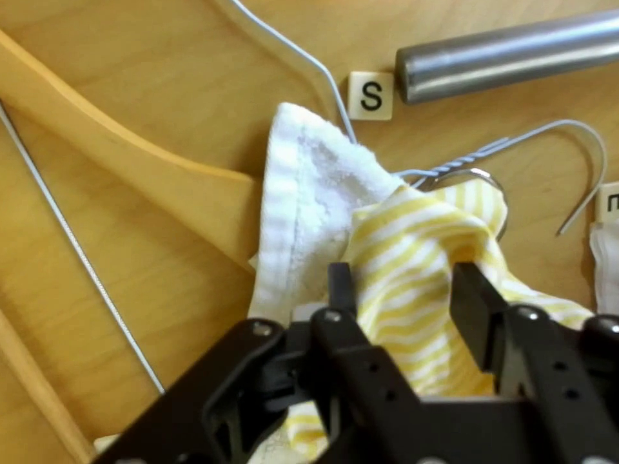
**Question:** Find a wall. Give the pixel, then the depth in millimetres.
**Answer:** I don't see the wall anywhere in the frame.

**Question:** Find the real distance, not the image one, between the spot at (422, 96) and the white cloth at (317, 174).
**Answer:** 51 millimeters.

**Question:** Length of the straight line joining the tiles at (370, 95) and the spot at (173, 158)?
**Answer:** 85 millimeters.

